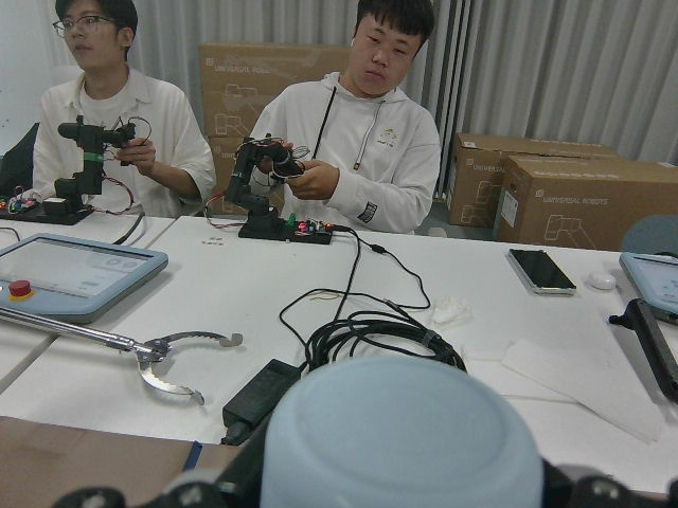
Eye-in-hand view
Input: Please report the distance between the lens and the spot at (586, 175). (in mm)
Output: That's 2412 mm.
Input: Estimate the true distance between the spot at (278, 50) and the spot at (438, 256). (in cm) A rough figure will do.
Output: That's roughly 196 cm.
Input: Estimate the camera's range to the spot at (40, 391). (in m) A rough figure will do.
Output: Its depth is about 0.62 m.
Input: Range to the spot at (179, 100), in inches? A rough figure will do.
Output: Around 57 in.
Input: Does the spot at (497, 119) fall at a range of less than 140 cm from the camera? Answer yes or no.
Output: No.
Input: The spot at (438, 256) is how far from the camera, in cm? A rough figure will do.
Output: 100 cm.
